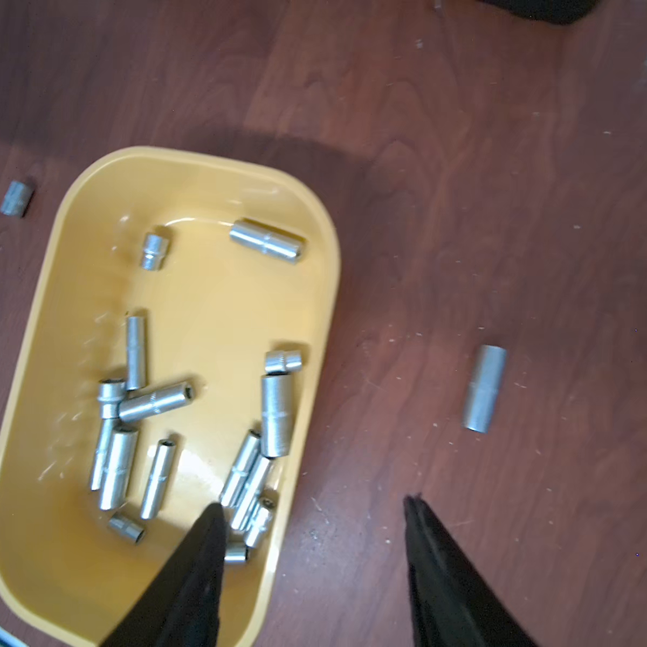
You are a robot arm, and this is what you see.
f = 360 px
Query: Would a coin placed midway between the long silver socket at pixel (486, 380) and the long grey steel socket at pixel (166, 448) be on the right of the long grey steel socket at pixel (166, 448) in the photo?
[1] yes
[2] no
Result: 1
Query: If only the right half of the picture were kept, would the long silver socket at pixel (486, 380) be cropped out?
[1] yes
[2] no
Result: 2
